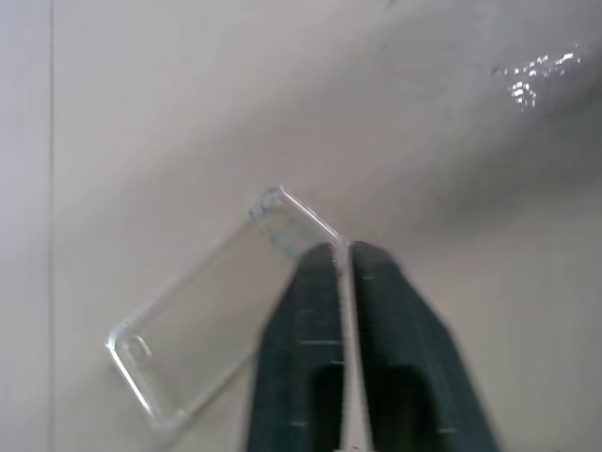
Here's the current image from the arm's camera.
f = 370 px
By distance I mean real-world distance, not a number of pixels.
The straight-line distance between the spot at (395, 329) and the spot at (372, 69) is 20 cm.
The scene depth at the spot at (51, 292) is 20 cm.
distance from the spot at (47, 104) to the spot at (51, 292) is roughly 15 cm
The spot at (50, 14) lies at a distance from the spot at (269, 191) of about 29 cm.
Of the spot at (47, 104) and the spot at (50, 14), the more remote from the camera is the spot at (50, 14).
